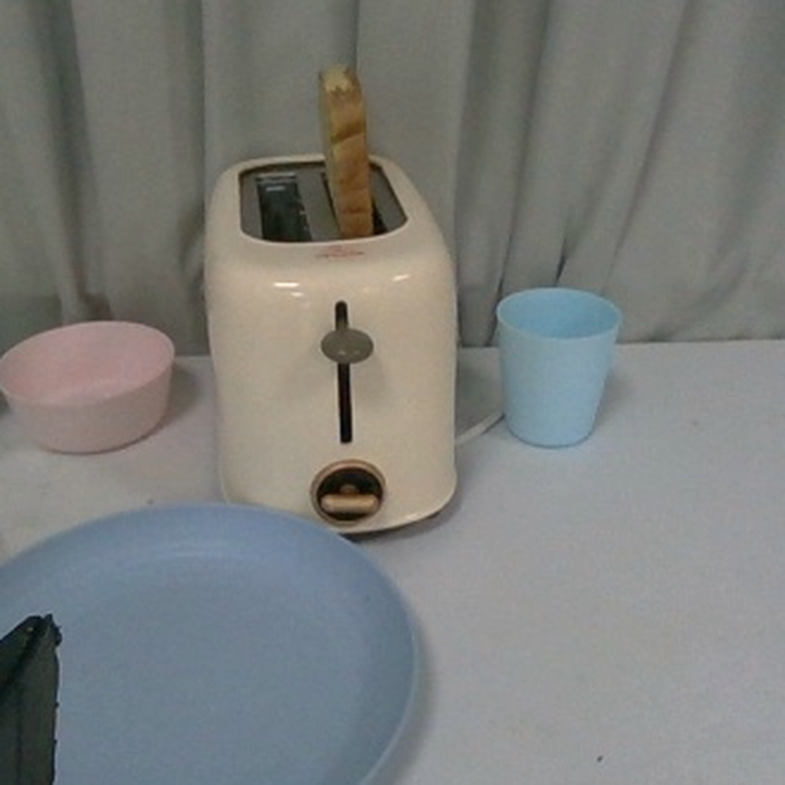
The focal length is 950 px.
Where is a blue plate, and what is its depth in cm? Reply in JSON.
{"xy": [236, 648], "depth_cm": 45.4}
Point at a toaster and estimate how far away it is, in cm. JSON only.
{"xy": [331, 331], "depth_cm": 45.8}
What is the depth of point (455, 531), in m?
0.536
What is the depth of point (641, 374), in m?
0.687
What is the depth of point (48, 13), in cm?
57.6
